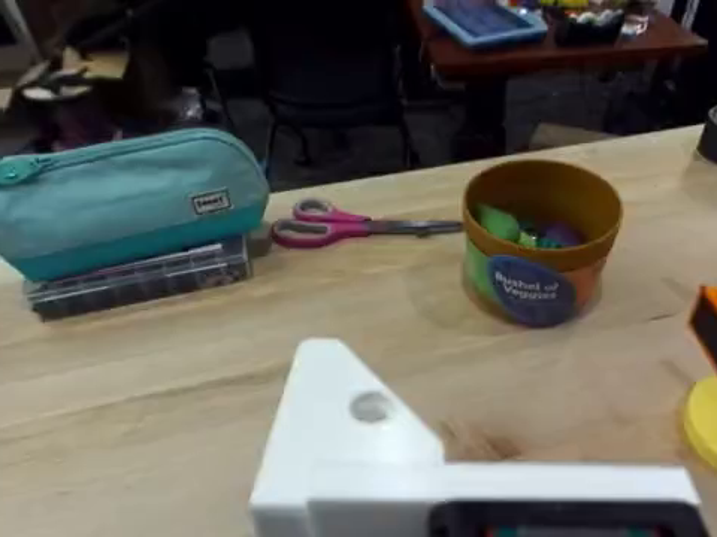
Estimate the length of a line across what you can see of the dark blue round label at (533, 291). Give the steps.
Physical span ≈ 7.1 cm
Endpoints: (492, 291), (575, 291)
Apparent span = 575 - 492 = 83 px
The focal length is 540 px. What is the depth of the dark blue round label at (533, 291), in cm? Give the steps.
Depth = focal length * physical span / apparent span = 540 * 7.1 / 83 = 46.2 cm
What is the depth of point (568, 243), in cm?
52.5
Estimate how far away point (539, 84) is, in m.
3.492
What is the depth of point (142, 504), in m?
0.382
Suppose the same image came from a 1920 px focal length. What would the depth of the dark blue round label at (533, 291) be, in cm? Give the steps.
Depth = focal length * physical span / apparent span = 1920 * 7.1 / 83 = 164.2 cm
